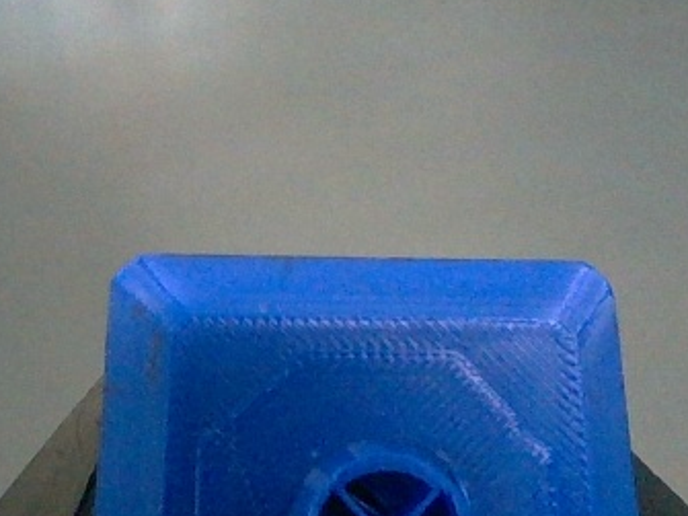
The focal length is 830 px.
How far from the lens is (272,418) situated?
65mm

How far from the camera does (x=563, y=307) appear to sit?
6.9 centimetres

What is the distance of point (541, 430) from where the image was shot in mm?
67

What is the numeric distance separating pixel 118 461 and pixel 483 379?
0.031 m

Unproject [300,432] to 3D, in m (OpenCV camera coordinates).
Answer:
(-0.003, 0.013, 0.065)

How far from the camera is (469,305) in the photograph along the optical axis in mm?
68

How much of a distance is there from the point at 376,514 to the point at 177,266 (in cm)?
2.6

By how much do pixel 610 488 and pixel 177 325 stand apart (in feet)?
0.118

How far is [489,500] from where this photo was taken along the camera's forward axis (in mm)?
66

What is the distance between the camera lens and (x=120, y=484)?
6.8 cm

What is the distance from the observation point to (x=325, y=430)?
0.065 m

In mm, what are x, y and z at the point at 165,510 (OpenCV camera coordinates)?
(-13, 19, 63)

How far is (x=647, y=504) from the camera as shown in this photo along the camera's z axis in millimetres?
78

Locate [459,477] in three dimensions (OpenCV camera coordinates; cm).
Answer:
(0.9, 1.7, 6.5)

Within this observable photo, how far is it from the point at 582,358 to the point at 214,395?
0.029 m

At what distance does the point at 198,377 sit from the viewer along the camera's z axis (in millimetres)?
64

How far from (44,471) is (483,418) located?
1.58 inches
